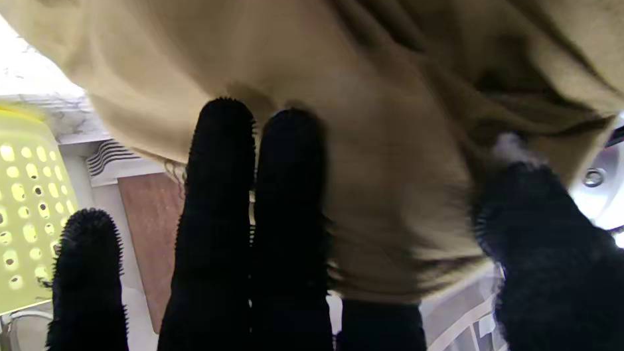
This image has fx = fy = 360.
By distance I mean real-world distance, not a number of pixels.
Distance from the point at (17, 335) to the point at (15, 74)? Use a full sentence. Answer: The 3D distance between the point at (15, 74) and the point at (17, 335) comes to 0.332 metres.
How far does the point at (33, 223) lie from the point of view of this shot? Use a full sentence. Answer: Looking through the camera, the point at (33, 223) is about 0.281 metres away.
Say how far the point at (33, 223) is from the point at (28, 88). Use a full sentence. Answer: The real-world distance between the point at (33, 223) and the point at (28, 88) is approximately 0.110 metres.
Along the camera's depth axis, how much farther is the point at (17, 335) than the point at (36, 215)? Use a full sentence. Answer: The point at (17, 335) sits deeper in the scene than the point at (36, 215), by 0.116 metres.
